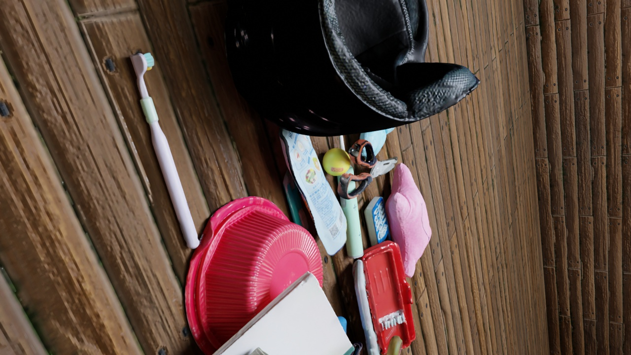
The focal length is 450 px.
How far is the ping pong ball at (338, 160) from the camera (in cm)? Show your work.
Edges: (322, 162), (350, 162)
Real span across the view ≈ 4.1 cm
Span in pixels = 350 − 322 = 28 px
Distance = focal length × real span ÷ span in pixels = 450 × 4.1 ÷ 28 = 65.9 cm
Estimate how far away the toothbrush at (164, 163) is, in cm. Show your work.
Edges: (139, 53), (189, 248)
Real span across the view ≈ 18.8 cm
Span in pixels = √((189 − 139)² + (248 − 53)²) = 201 px
Distance = focal length × real span ÷ span in pixels = 450 × 18.8 ÷ 201 = 42.1 cm
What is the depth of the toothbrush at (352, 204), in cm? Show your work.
Edges: (340, 136), (356, 258)
Real span across the view ≈ 18.8 cm
Span in pixels = √((356 − 340)² + (258 − 136)²) = 123 px
Distance = focal length × real span ÷ span in pixels = 450 × 18.8 ÷ 123 = 68.8 cm
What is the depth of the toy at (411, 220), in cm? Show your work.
Edges: (393, 172), (414, 271)
Real span across the view ≈ 18.7 cm
Span in pixels = √((414 − 393)² + (271 − 172)²) = 101 px
Distance = focal length × real span ÷ span in pixels = 450 × 18.7 ÷ 101 = 83.3 cm
